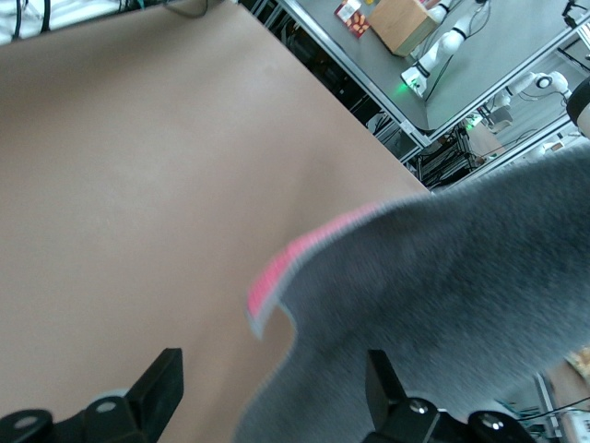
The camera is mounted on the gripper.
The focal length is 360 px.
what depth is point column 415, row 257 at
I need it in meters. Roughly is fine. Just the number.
0.17
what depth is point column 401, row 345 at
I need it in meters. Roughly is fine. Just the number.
0.17
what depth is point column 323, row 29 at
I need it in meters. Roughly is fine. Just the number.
1.82
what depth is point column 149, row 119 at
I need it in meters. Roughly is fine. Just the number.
0.70
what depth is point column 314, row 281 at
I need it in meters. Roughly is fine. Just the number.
0.18
